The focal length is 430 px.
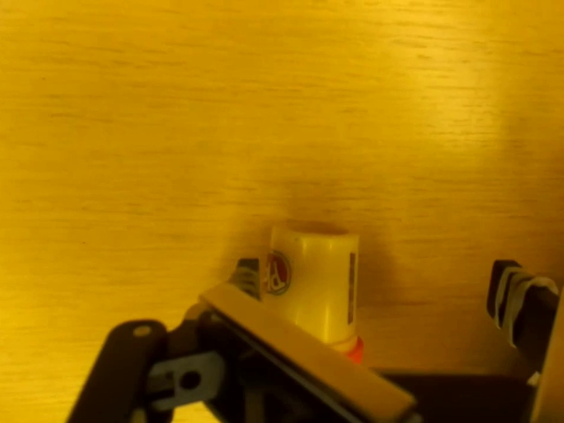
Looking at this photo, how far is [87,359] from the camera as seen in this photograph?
21.2 cm

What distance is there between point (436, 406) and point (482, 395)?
0.61 inches

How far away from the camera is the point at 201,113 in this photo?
18.7 cm

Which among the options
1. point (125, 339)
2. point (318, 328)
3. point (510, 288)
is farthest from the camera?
point (318, 328)

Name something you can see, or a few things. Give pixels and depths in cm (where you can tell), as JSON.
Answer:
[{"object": "orange-red lid", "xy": [355, 351]}, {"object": "yellow wood-grained bench", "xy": [93, 147], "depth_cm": 18.6}, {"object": "small yellow plastic tub", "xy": [314, 285], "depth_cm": 17.3}]

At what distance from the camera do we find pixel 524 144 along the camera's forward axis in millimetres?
206

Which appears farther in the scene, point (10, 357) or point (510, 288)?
point (10, 357)

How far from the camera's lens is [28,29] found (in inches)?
6.77

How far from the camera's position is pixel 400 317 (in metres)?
0.225

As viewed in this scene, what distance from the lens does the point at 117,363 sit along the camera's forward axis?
0.090 metres

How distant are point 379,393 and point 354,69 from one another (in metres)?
0.149

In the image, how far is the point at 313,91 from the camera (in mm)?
189

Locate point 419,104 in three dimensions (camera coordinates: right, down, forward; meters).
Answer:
(0.063, -0.049, 0.196)

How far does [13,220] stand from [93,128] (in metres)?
0.054

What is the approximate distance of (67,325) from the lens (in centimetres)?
20.7

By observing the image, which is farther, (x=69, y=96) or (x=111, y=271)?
(x=111, y=271)

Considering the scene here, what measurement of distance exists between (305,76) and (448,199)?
0.092 m

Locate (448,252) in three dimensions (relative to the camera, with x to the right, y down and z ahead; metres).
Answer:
(0.085, 0.021, 0.218)
